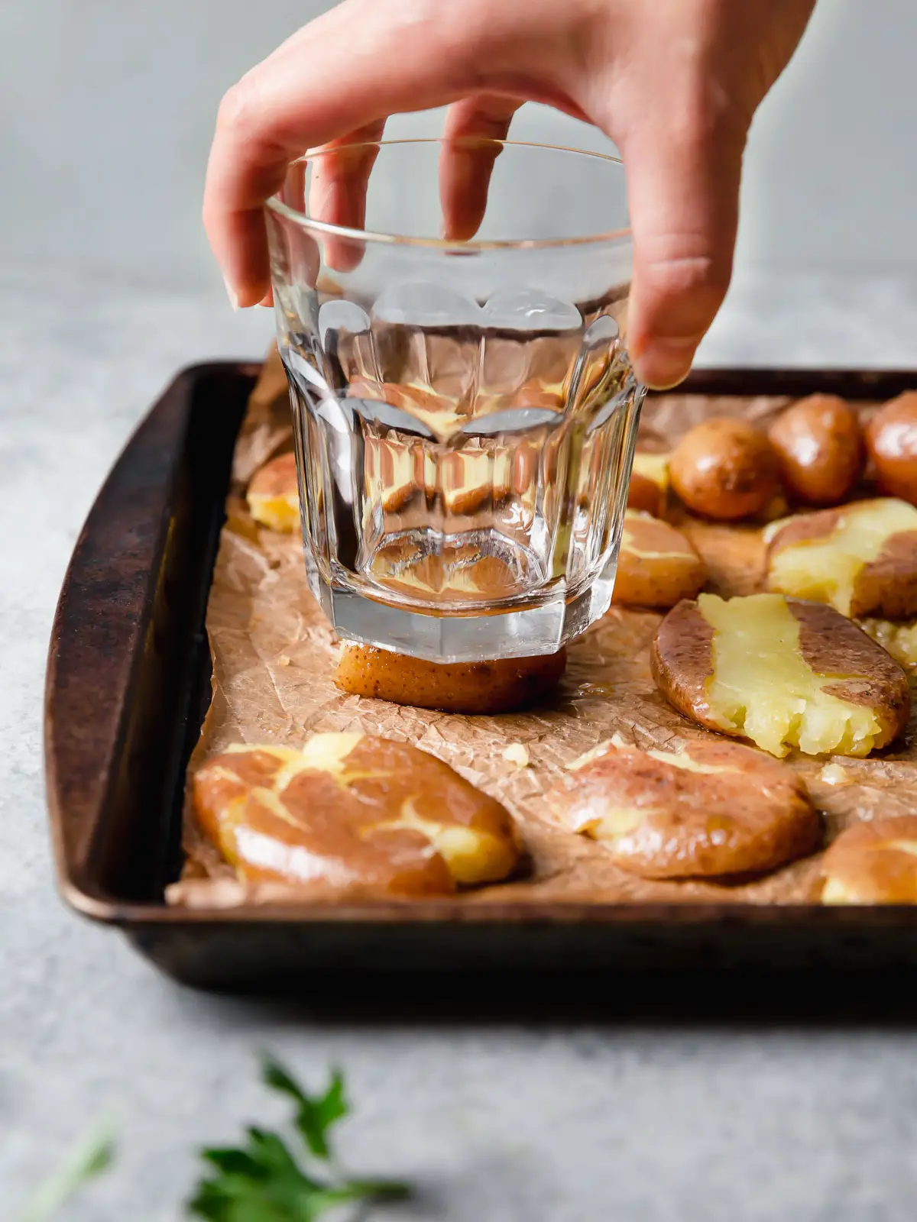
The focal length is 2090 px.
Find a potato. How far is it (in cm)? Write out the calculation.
Pixel: (351, 816)
Opposite edges: (192, 794), (517, 841)
Apparent size = √((517 − 192)² + (841 − 794)²) = 328 px
Real size ≈ 7.2 cm
Distance from the camera = focal length × real size ÷ apparent size = 2090 × 7.2 ÷ 328 = 45.9 cm
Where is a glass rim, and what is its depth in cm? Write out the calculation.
Pixel: (445, 242)
Opposite edges: (269, 198), (629, 227)
Apparent size = √((629 − 269)² + (227 − 198)²) = 361 px
Real size ≈ 7.9 cm
Distance from the camera = focal length × real size ÷ apparent size = 2090 × 7.9 ÷ 361 = 45.7 cm
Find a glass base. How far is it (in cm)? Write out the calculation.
Pixel: (462, 628)
Opposite edges: (330, 621), (594, 621)
Apparent size = 594 − 330 = 264 px
Real size ≈ 6.4 cm
Distance from the camera = focal length × real size ÷ apparent size = 2090 × 6.4 ÷ 264 = 50.7 cm
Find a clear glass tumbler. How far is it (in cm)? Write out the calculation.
Pixel: (458, 389)
Opposite edges: (443, 143), (476, 660)
Apparent size = √((476 − 443)² + (660 − 143)²) = 518 px
Real size ≈ 12.6 cm
Distance from the camera = focal length × real size ÷ apparent size = 2090 × 12.6 ÷ 518 = 50.8 cm
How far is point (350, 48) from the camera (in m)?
0.451
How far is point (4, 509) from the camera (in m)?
0.648
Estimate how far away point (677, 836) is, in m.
0.458
